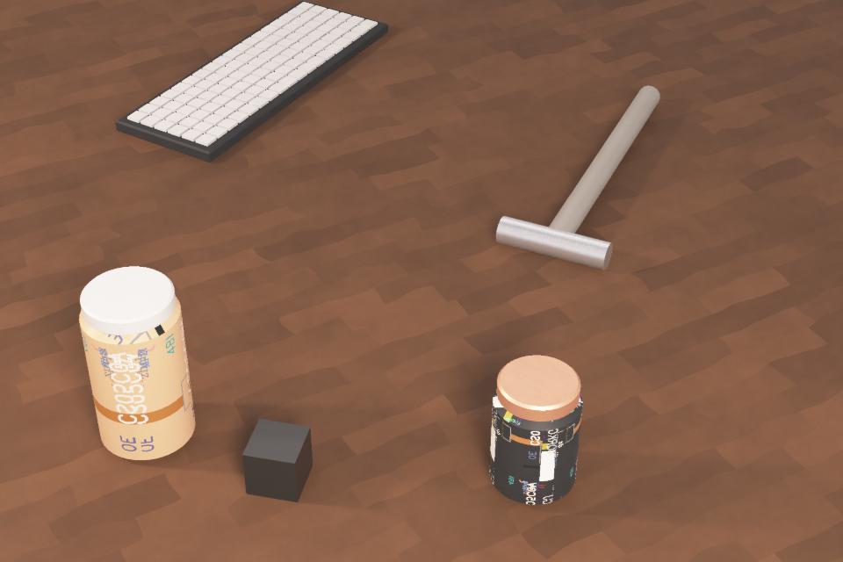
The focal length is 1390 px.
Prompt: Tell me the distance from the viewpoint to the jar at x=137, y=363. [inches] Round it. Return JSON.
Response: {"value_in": 42}

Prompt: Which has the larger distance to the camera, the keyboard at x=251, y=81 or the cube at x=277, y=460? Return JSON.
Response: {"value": "keyboard"}

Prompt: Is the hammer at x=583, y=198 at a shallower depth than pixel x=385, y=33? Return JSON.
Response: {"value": true}

